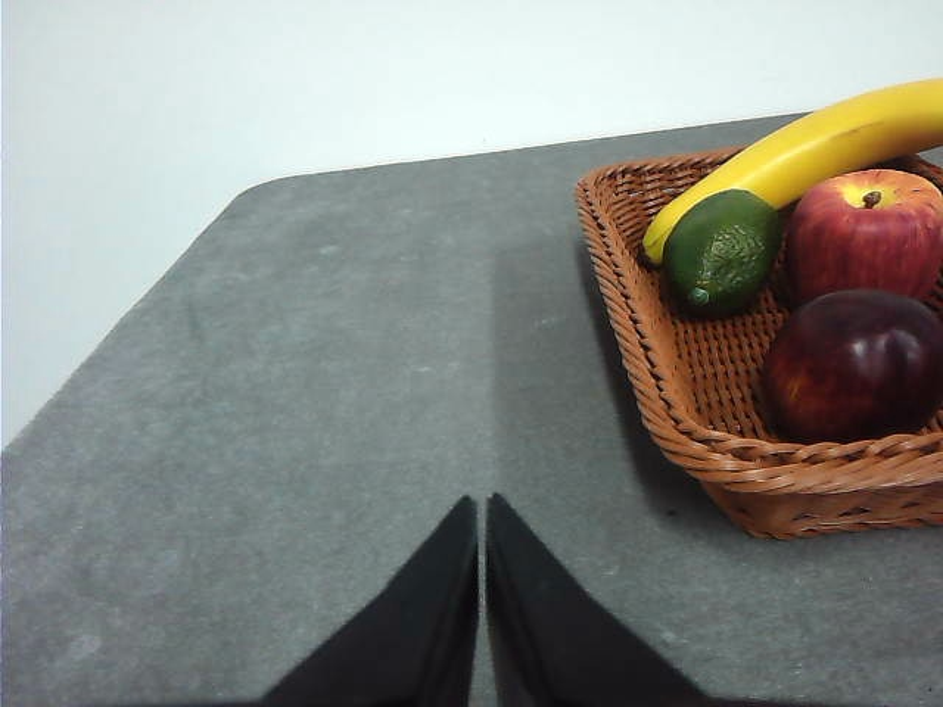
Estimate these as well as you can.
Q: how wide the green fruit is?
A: 0.052 m
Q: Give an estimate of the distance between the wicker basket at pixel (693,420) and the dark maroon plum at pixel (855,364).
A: 0.069 m
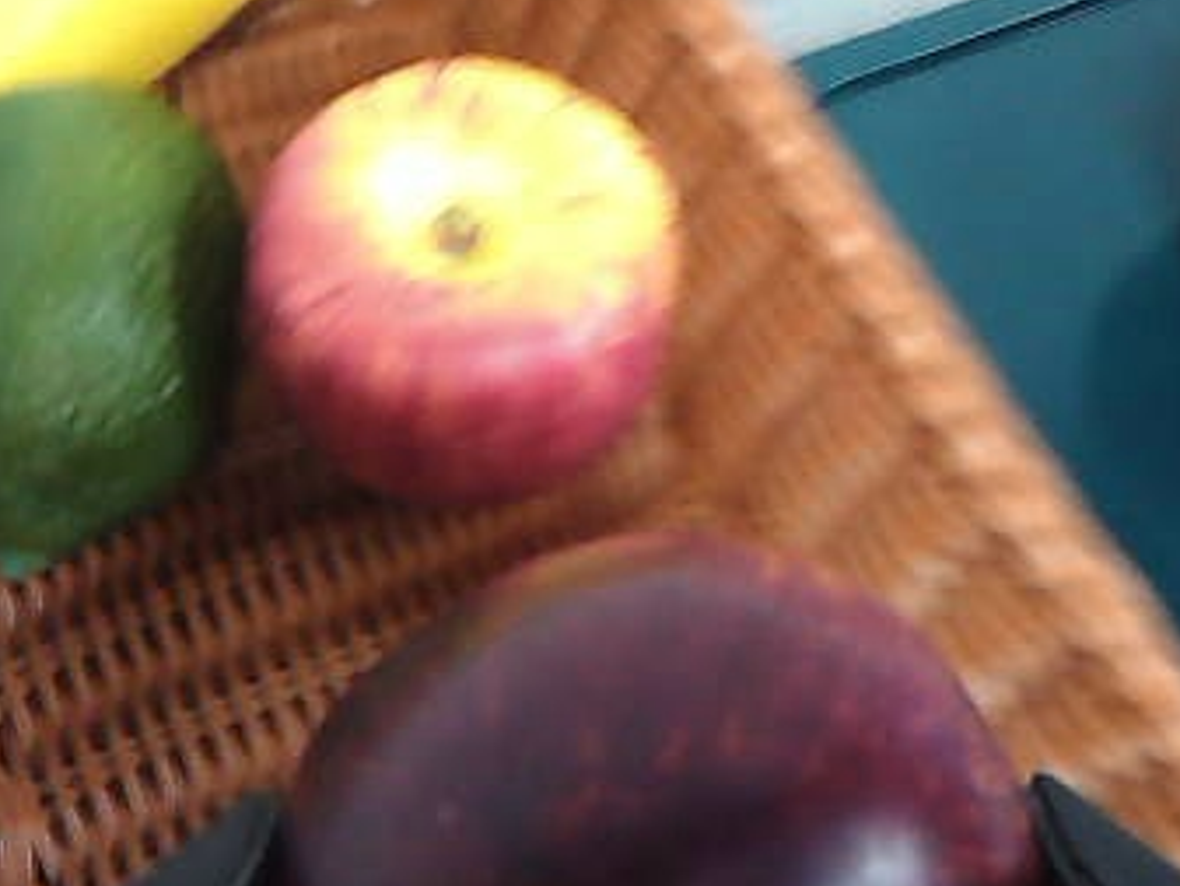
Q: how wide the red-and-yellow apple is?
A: 0.066 m
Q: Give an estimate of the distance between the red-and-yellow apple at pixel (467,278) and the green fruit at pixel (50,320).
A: 0.064 m
